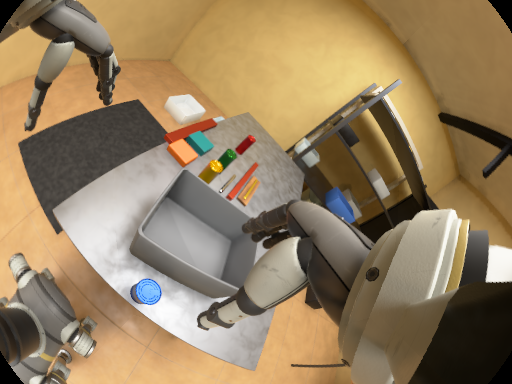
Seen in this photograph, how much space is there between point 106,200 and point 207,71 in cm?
325.3

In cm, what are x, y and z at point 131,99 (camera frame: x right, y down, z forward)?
(-152.9, -113.6, 166.0)

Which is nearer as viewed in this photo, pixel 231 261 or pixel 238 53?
pixel 231 261

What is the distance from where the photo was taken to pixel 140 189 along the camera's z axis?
1.795ft

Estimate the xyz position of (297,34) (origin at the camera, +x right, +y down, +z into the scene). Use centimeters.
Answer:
(65.1, -247.0, 204.0)

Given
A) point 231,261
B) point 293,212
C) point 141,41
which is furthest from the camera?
point 141,41

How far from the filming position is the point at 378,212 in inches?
122.48

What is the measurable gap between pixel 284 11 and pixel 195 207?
10.718 feet

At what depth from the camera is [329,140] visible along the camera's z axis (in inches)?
110.10

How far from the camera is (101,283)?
754 mm

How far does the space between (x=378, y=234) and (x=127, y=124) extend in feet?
13.11

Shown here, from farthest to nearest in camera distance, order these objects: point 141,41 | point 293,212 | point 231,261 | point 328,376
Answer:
point 141,41 > point 328,376 > point 231,261 > point 293,212

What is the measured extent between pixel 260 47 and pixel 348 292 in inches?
129.84

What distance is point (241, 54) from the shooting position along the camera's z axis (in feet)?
8.05

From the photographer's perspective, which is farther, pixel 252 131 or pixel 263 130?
pixel 263 130

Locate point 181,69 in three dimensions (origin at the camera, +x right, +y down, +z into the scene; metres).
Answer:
(-1.483, -2.439, 2.832)

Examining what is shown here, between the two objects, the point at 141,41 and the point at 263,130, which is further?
the point at 141,41

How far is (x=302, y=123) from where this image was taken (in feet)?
9.19

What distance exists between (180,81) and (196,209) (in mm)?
3102

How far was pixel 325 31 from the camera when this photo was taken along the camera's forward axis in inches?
74.03

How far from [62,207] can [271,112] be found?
301.9 centimetres

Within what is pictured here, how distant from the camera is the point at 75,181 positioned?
87.9 centimetres

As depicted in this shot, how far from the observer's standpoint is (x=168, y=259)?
369mm
